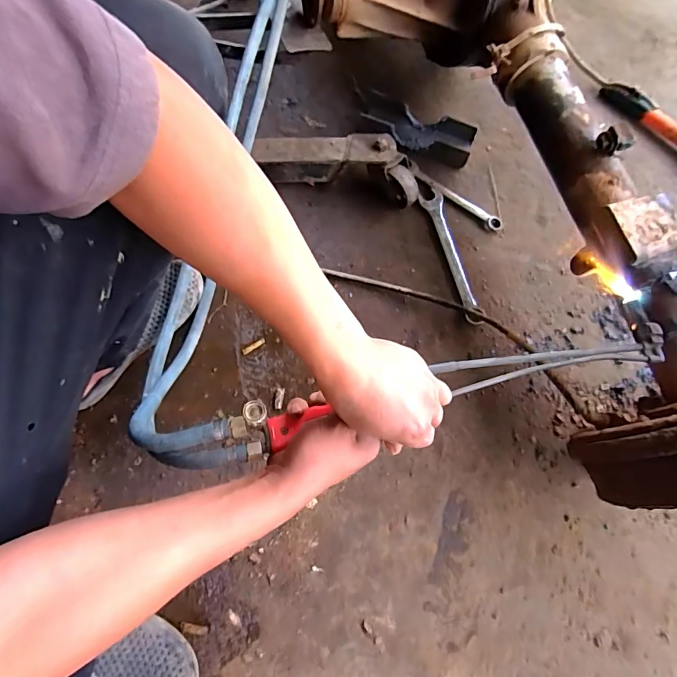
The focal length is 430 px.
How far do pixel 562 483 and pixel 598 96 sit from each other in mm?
691

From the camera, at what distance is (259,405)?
41.0 centimetres

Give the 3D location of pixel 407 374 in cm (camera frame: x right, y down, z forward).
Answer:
(6.0, 3.1, 37.2)

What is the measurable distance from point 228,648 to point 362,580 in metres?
0.19

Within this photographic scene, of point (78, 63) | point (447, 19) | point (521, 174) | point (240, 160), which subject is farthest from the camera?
point (521, 174)

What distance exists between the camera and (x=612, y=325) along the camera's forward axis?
2.220 feet

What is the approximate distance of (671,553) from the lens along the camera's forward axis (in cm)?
58.0

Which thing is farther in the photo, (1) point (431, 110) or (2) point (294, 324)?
(1) point (431, 110)

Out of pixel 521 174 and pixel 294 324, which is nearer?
pixel 294 324

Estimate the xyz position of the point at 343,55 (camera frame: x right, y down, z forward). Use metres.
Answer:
(0.010, -0.528, 0.805)

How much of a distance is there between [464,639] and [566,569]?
0.17m

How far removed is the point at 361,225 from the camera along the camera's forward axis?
2.411 ft

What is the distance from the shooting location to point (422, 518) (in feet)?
1.97

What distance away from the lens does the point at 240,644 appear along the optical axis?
55.1cm

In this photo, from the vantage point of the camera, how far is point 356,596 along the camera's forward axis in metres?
0.57

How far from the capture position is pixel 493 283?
70.0cm

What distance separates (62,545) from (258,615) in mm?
336

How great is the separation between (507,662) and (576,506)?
22.0 centimetres

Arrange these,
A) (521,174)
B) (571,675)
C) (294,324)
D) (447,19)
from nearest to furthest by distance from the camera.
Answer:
(294,324)
(571,675)
(447,19)
(521,174)

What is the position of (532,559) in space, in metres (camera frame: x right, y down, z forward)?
(0.260, 0.296, 0.578)

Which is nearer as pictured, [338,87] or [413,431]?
[413,431]

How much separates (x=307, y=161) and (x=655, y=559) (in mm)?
756

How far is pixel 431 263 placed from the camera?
717 mm
